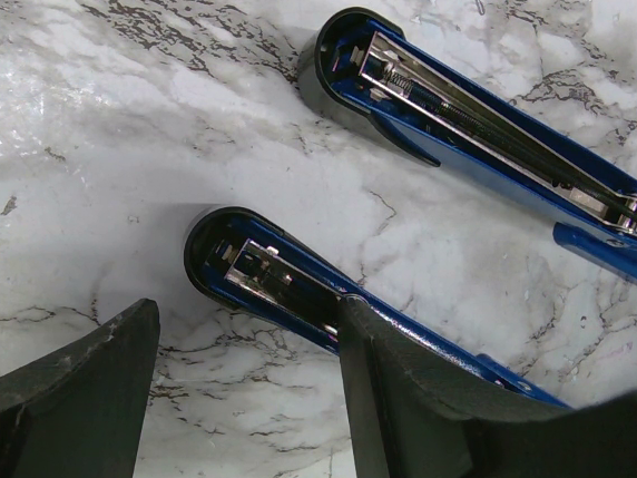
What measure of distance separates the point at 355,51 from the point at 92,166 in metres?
0.08

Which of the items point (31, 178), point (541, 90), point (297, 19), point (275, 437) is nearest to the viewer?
point (31, 178)

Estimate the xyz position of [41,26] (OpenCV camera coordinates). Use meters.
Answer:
(-0.076, -0.059, 0.126)

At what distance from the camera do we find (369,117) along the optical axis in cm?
14.6

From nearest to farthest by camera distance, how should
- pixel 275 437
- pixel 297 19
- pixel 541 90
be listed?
pixel 297 19, pixel 275 437, pixel 541 90

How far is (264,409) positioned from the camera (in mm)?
176

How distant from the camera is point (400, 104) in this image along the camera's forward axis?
146 mm

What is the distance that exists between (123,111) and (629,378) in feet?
0.89

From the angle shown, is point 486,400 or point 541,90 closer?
point 486,400

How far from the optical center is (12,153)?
0.420 ft

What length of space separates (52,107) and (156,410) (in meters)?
0.10

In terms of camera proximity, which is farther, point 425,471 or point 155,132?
point 155,132

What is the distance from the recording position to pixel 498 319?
0.703 ft

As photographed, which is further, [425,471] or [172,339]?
[172,339]

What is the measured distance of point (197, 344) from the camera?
161mm

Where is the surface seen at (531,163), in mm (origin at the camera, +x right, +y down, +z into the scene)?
(74, -26, 176)

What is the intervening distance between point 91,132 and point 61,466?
0.315ft

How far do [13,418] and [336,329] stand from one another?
4.11 inches

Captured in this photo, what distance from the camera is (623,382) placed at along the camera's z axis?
0.26 meters

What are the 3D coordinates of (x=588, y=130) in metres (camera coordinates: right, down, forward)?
(0.114, -0.046, 0.215)

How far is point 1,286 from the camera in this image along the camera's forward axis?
13.3 centimetres

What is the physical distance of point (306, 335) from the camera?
0.16m

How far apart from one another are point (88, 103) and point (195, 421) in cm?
11.1
